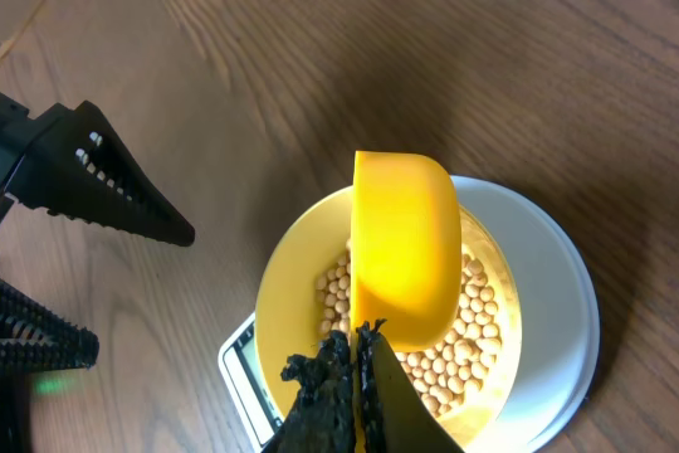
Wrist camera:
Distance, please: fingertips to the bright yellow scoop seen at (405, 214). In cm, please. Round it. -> I estimate 5 centimetres.
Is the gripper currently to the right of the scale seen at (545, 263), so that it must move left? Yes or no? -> No.
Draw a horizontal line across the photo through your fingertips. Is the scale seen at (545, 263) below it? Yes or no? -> No.
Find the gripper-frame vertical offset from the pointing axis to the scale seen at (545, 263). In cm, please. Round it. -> It's 2 centimetres down in the gripper's frame.
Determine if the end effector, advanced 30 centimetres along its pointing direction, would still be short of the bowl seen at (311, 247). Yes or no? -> No.
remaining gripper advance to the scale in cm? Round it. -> Looks like 9 centimetres.
